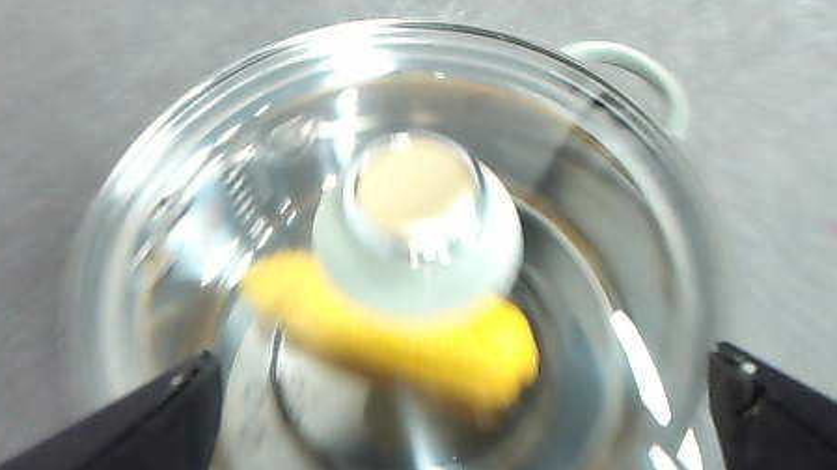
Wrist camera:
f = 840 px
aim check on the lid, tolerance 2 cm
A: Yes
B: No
B
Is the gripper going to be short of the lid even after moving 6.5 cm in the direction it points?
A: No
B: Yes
B
